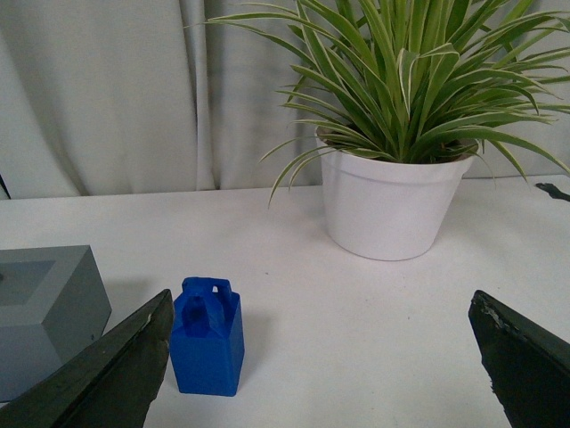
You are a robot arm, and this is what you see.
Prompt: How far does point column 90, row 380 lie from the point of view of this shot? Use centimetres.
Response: 6.4 centimetres

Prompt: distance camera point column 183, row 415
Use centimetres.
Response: 26.1 centimetres

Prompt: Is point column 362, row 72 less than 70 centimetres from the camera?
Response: Yep

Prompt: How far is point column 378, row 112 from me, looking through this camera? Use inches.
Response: 15.1 inches

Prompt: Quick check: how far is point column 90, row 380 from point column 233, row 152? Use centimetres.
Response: 50.9 centimetres

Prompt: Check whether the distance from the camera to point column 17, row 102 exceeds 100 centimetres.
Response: Nope

